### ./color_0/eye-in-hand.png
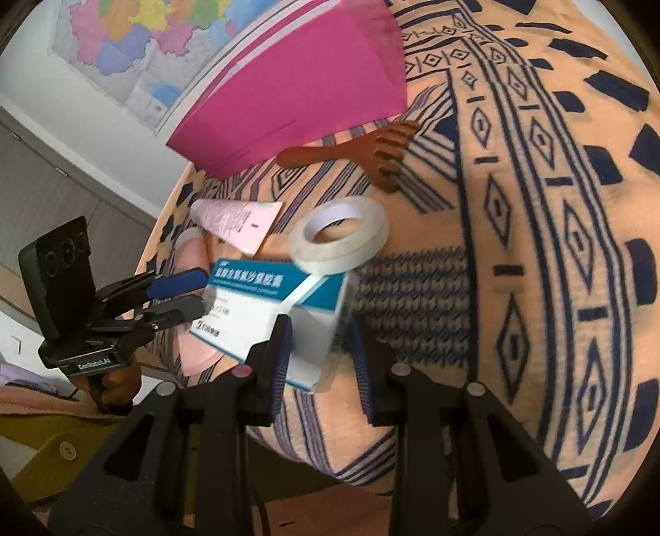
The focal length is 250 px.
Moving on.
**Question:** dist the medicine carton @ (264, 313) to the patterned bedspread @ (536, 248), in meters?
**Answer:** approx 0.148 metres

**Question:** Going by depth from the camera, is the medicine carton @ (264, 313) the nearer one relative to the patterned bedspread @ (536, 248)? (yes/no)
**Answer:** No

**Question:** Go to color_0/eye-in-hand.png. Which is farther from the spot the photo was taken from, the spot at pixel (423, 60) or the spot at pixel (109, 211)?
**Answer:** I'd go with the spot at pixel (109, 211).

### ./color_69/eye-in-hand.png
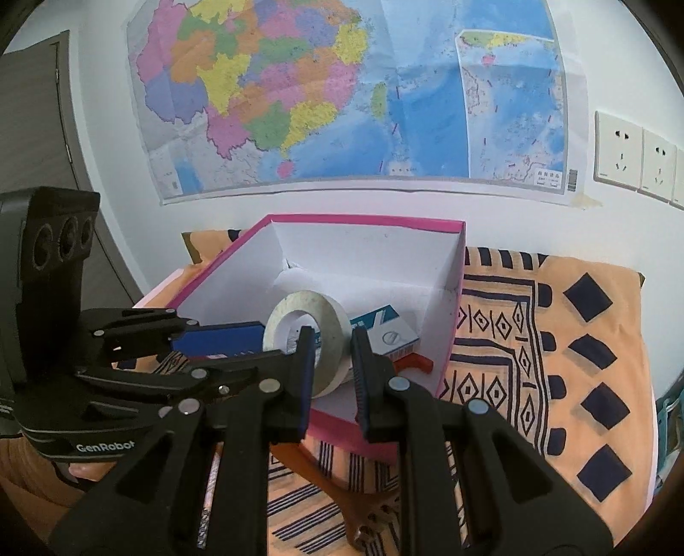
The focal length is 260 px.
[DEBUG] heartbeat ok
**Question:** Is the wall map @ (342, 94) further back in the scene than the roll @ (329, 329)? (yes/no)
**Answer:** Yes

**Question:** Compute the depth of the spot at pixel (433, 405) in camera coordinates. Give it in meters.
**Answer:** Looks like 0.066 metres.

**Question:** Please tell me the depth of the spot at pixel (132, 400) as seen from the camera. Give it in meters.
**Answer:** Around 0.074 metres.

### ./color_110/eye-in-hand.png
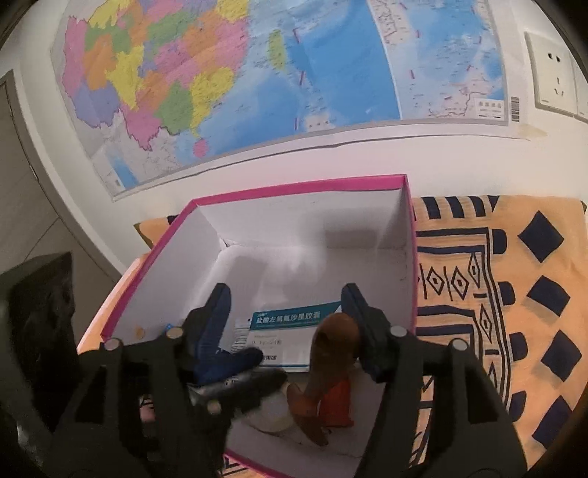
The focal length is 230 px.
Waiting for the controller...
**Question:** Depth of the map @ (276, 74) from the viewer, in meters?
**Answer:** The camera is 0.201 metres from the map @ (276, 74).

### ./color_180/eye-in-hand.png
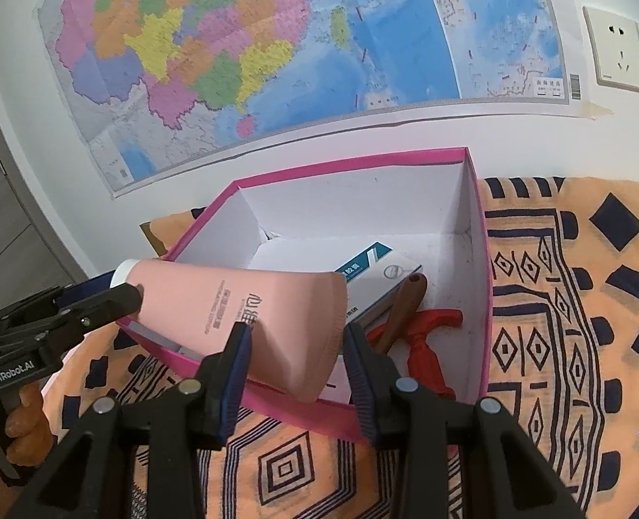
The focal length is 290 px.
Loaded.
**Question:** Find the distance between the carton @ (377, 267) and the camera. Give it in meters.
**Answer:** I'd say 0.285 metres.

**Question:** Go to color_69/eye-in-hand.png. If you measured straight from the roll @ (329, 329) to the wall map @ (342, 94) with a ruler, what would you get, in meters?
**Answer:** Around 0.305 metres.

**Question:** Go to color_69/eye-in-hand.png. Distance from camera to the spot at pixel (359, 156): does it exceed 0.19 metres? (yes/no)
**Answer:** Yes

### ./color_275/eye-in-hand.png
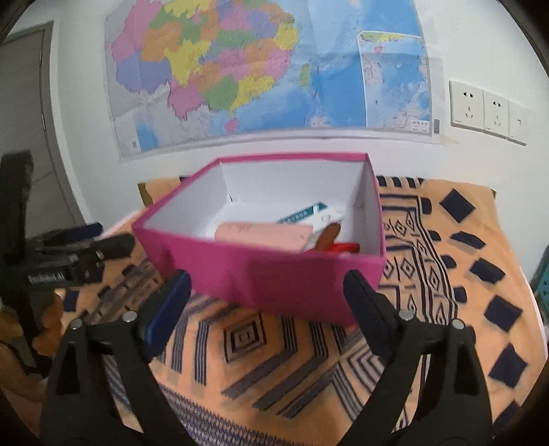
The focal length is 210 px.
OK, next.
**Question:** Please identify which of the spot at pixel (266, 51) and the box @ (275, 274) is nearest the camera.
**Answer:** Should be the box @ (275, 274).

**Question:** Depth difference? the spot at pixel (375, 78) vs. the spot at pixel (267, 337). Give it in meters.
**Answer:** About 0.076 metres further away.

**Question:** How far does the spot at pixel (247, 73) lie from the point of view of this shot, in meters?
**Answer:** 0.350 metres, roughly.

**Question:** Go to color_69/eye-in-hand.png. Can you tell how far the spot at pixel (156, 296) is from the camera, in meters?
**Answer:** About 0.488 metres.

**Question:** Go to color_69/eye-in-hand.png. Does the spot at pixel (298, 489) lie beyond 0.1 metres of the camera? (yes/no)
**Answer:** Yes

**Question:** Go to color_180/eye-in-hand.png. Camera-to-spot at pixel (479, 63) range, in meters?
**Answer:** The spot at pixel (479, 63) sits about 0.210 metres away.

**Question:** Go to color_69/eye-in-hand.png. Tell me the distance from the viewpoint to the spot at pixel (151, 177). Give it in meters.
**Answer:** I'd say 0.621 metres.

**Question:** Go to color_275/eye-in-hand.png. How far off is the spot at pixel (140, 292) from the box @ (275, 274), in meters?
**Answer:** Straight line: 0.231 metres.

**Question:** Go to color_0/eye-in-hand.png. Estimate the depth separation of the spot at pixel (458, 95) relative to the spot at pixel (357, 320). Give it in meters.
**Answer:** My estimate is 0.034 metres.

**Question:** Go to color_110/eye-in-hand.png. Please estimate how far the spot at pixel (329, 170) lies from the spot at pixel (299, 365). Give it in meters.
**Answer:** Around 0.218 metres, point to point.

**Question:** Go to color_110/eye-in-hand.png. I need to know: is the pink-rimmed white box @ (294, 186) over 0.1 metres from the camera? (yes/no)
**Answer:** Yes

